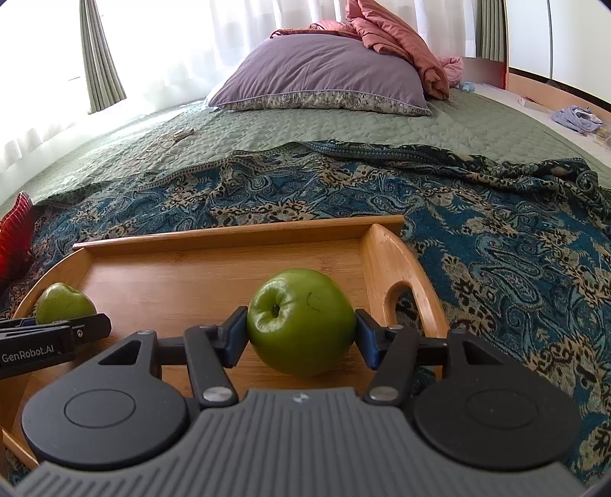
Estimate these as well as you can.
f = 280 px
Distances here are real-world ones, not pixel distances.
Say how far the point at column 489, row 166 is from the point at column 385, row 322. about 31.6 centimeters
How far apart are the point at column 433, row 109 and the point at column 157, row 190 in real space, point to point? about 67.1 centimeters
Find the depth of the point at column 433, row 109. about 63.1 centimeters
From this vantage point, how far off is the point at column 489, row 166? about 33.4 centimeters
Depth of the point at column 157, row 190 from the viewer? about 40.6 centimeters
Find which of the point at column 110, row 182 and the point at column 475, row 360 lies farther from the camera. the point at column 110, row 182
